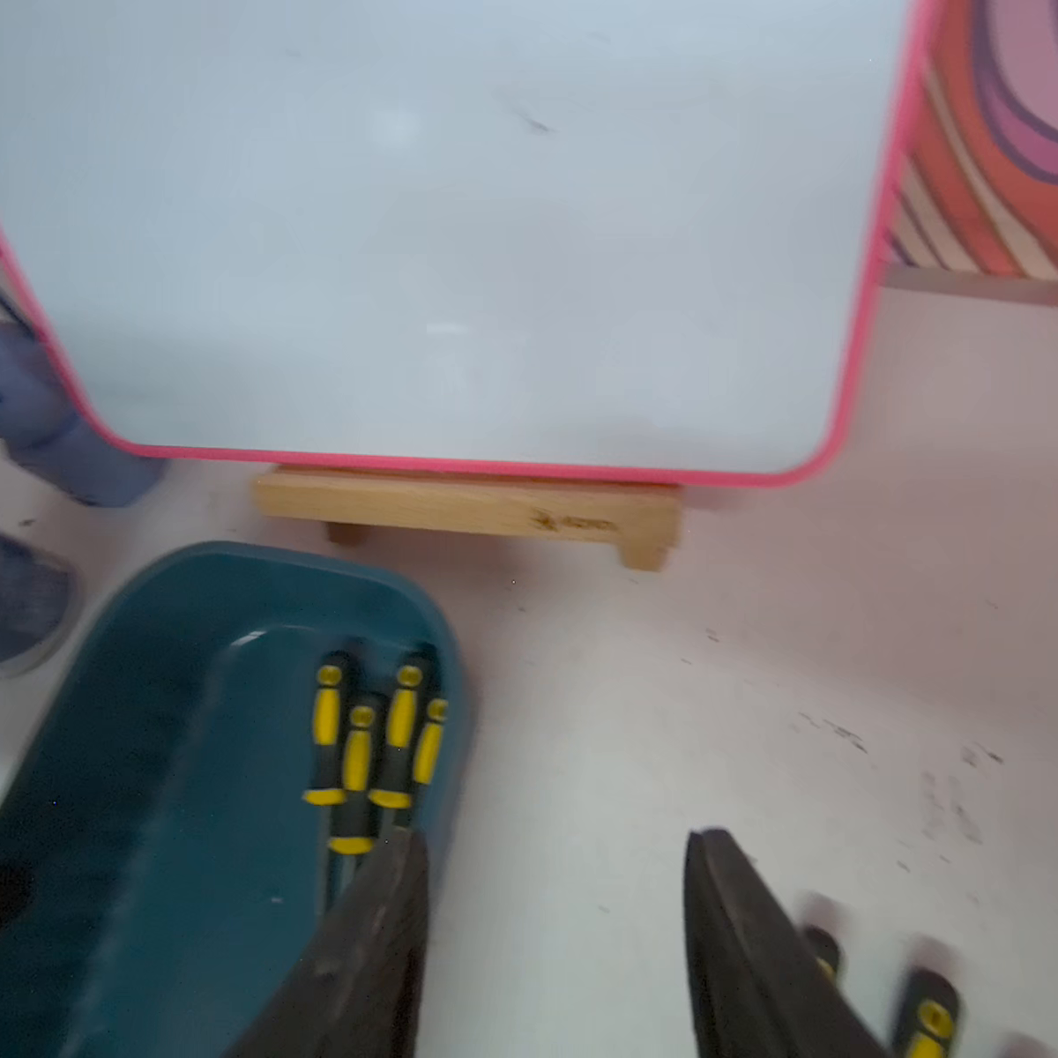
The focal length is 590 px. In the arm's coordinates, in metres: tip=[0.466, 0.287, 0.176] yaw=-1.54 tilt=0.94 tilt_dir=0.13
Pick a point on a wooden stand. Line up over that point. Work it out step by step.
Wooden stand: pixel (628, 516)
Going straight down, the gripper lands at: (628, 857)
Error right in the picture ≈ 0.007 m
Error up in the picture ≈ 0.114 m
Picture right, in the arm's axes = (cos(yaw), sin(yaw)) = (cos(-1.54), sin(-1.54)) = (0.031, -1.000)
Picture up, in the arm's axes = (-sin(yaw), cos(yaw)) = (1.000, 0.031)
Move = error right * picture right + error up * picture up = 0.007 * (0.031, -1.000) + 0.114 * (1.000, 0.031) = (0.114, -0.003) m
Goal = tip + move = (0.466, 0.287) + (0.114, -0.003) = (0.580, 0.284) m
Length of the move = sqrt(0.114^2 + (-0.003)^2) = 0.114 m
Already lined up (within 0.02 m)? 0.114 >= 0.02, so no
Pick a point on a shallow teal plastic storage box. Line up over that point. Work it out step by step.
Shallow teal plastic storage box: pixel (164, 828)
Going straight down, the gripper lands at: (628, 857)
Error right in the picture ≈ -0.206 m
Error up in the picture ≈ 0.008 m
Picture right, in the arm's axes = (cos(yaw), sin(yaw)) = (cos(-1.54), sin(-1.54)) = (0.031, -1.000)
Picture up, in the arm's axes = (-sin(yaw), cos(yaw)) = (1.000, 0.031)
Move = error right * picture right + error up * picture up = -0.206 * (0.031, -1.000) + 0.008 * (1.000, 0.031) = (0.002, 0.206) m
Goal = tip + move = (0.466, 0.287) + (0.002, 0.206) = (0.468, 0.493) m
Length of the move = sqrt(0.002^2 + 0.206^2) = 0.206 m
Already lined up (within 0.02 m)? 0.206 >= 0.02, so no
